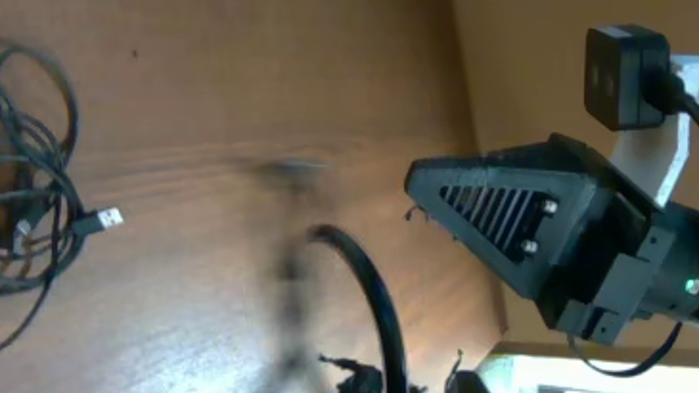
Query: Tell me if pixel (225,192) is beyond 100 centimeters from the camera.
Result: No
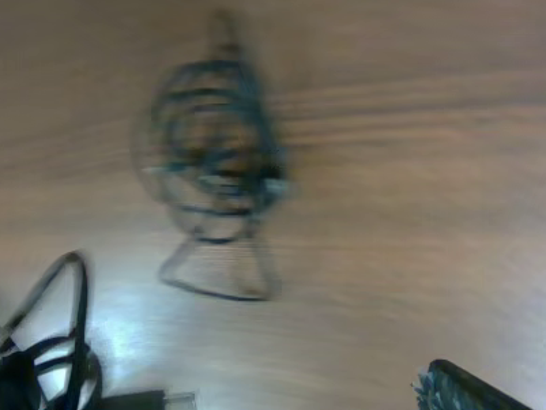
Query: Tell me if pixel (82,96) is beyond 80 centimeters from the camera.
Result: No
